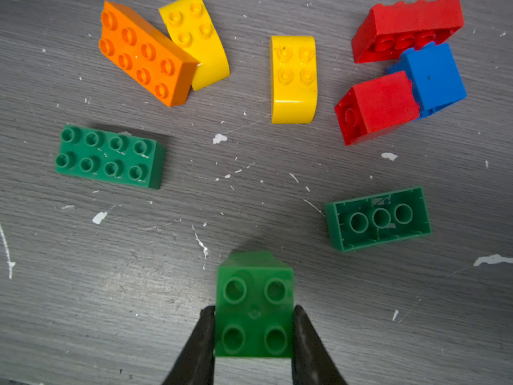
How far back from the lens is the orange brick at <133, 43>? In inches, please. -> 5.7in
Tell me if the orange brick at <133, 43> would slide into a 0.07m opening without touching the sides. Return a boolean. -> True
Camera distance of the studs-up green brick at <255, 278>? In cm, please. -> 8.7cm
